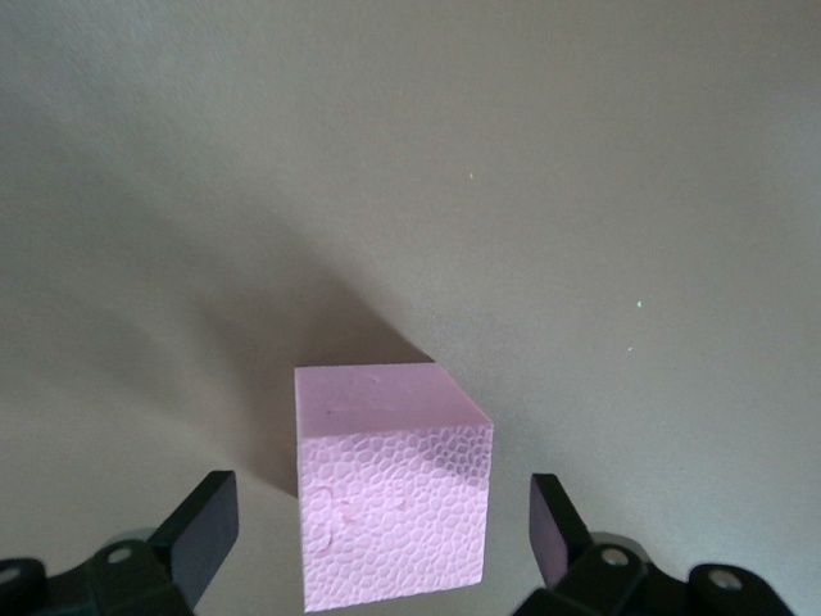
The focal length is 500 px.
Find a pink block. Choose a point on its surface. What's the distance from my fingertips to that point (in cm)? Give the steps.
Where the fingertips would meet: at (383, 501), depth: about 16.4 cm
Pink block: at (394, 442), depth: about 14.5 cm
Ahead = object depth - fingertip depth = 14.5 - 16.4 = -1.9 cm
Right of the fingertips: about 0.4 cm
Down from the fingertips: about -2.5 cm
Straight-line distance = sqrt(ahead^2 + right^2 + down^2) = sqrt((-1.9)^2 + 0.4^2 + (-2.5)^2) = 3.2 cm
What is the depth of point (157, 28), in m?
0.162
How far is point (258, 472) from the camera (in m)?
0.204
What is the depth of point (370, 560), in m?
0.151
